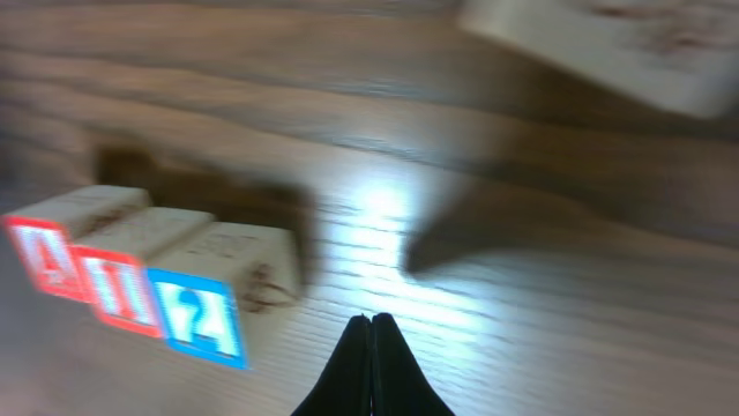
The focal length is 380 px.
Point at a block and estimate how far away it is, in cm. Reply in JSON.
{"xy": [224, 281], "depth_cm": 9.3}
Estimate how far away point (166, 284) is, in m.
0.099
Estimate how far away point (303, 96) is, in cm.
9.9
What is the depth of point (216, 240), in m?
0.113
